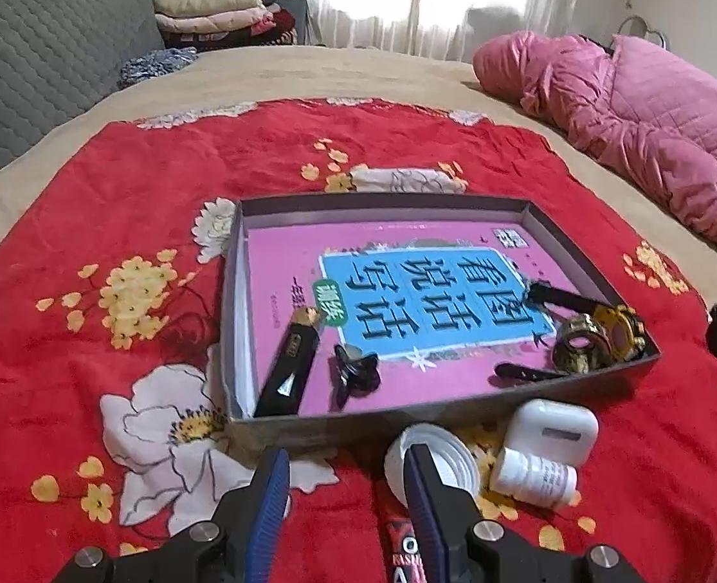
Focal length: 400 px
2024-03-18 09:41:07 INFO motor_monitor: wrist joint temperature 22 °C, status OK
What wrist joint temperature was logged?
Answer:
22 °C
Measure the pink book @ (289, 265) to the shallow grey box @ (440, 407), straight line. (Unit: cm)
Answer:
roughly 17.2 cm
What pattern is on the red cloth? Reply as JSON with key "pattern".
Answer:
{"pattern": "floral"}
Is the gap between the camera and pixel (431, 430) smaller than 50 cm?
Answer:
yes
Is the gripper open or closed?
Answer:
Open
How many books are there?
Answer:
One
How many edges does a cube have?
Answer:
Twelve
